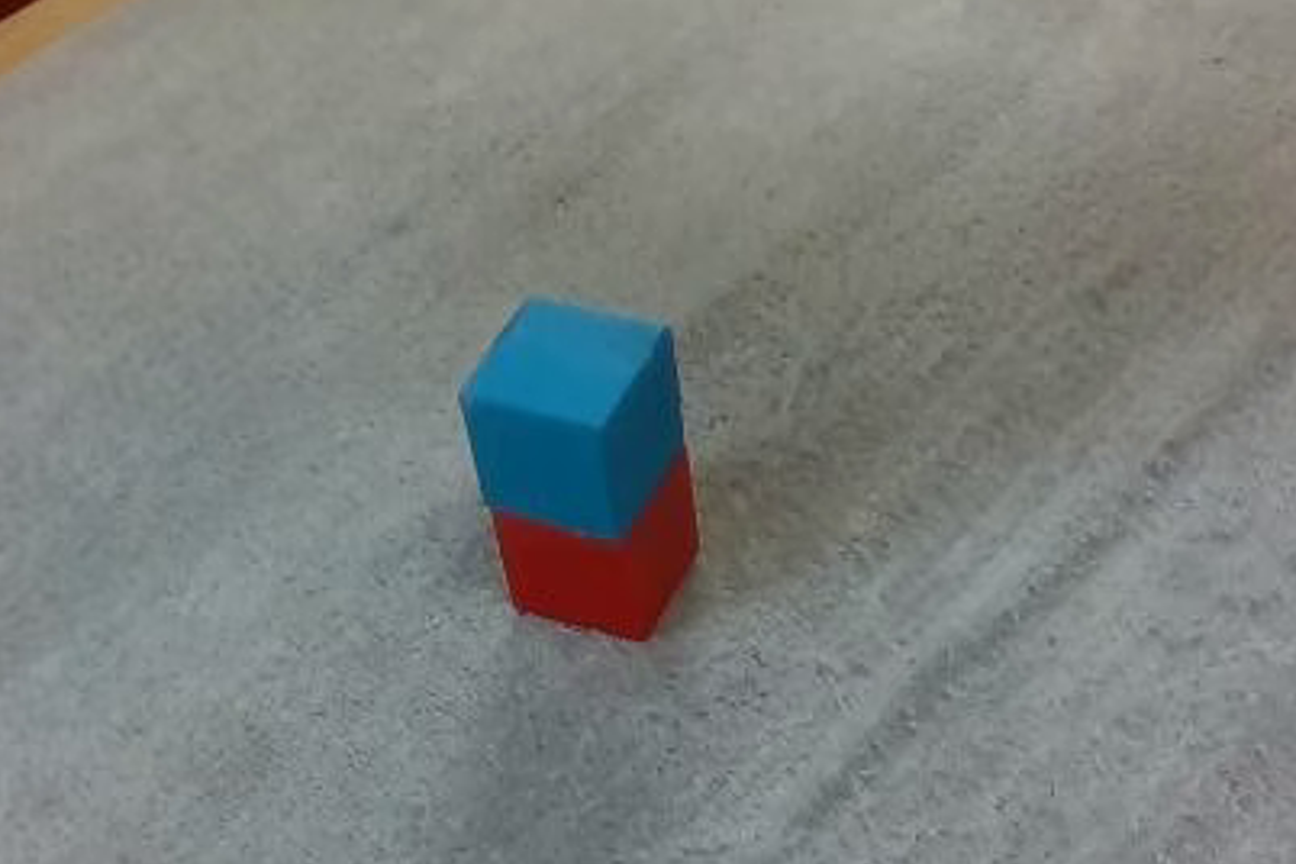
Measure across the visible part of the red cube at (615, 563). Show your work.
Physical size ~ 5.3 cm
Opposite edges: (509, 595), (698, 539)
Apparent size = sqrt((698 - 509)**2 + (595 - 539)**2) = 197 px
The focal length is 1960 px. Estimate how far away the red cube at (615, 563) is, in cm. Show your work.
Depth = focal length * physical size / apparent size = 1960 * 5.3 / 197 = 52.7 cm
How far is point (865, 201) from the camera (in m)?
0.644
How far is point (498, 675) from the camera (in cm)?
51.8
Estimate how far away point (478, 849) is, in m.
0.481
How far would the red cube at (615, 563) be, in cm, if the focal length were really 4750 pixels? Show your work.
Depth = focal length * physical size / apparent size = 4750 * 5.3 / 197 = 127.8 cm
